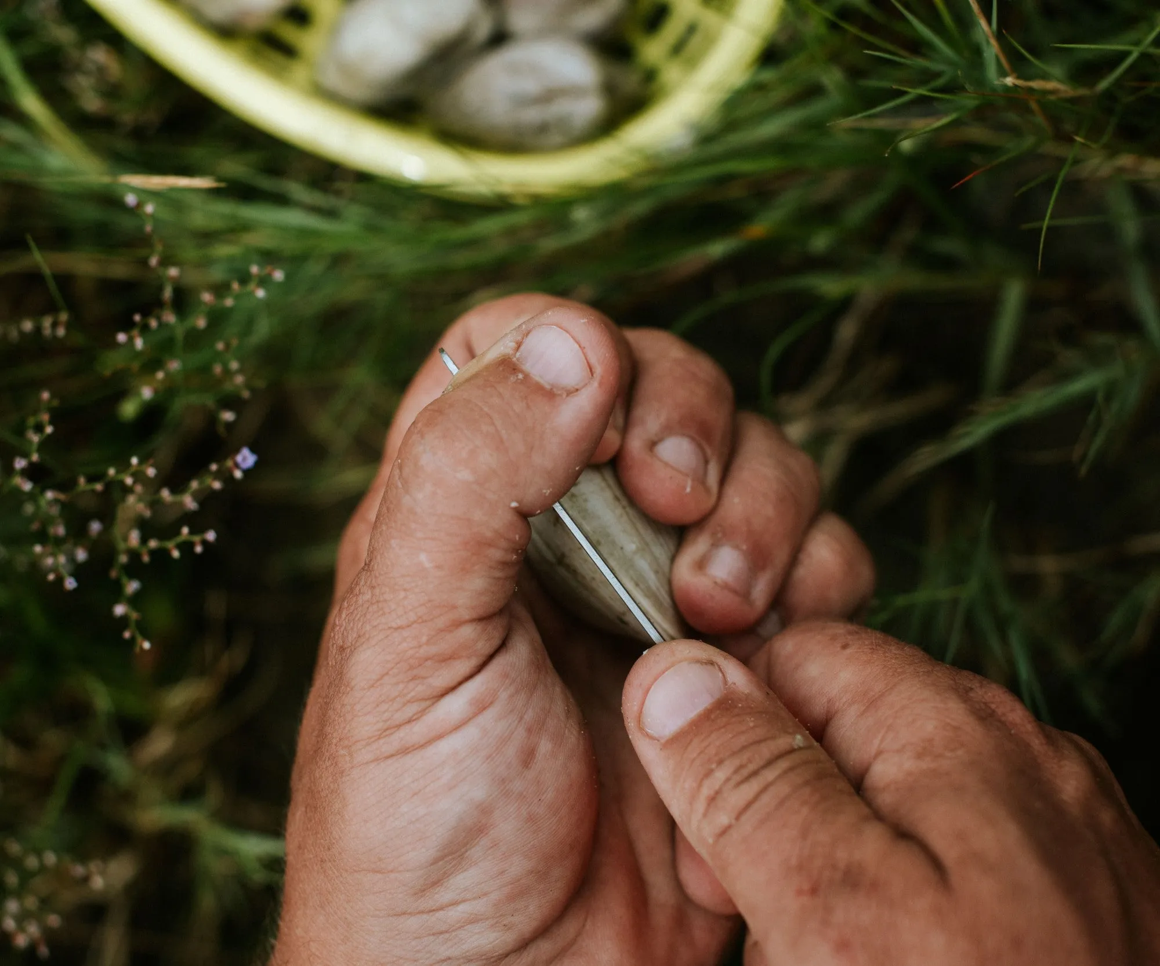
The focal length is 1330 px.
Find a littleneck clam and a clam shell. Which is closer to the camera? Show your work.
Littleneck clam: pixel (528, 95), depth: about 33.0 cm
Clam shell: pixel (616, 548), depth: about 22.8 cm
Comparison: 22.8 < 33.0
Closer to the camera: clam shell
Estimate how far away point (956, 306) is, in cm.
34.3
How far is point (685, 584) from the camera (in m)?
0.234
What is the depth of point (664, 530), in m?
0.242
